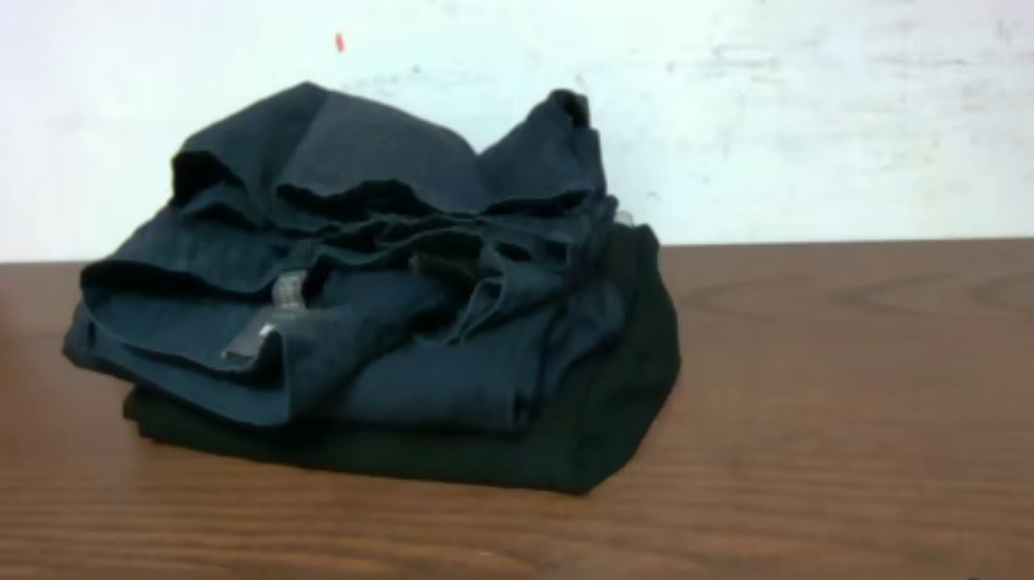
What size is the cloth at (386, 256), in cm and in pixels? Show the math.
True span ≈ 22.7 cm
Opposite edges: (116, 254), (593, 258)
Apparent span = √((593 − 116)² + (258 − 254)²) = 477 px
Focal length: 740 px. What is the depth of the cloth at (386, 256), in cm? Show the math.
Distance = focal length × true span / apparent span = 740 × 22.7 / 477 = 35.2 cm
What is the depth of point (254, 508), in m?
0.362
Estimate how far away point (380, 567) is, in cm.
32.8
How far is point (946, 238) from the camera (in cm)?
61.3
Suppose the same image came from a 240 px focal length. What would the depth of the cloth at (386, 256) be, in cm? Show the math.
Distance = focal length × true span / apparent span = 240 × 22.7 / 477 = 11.4 cm
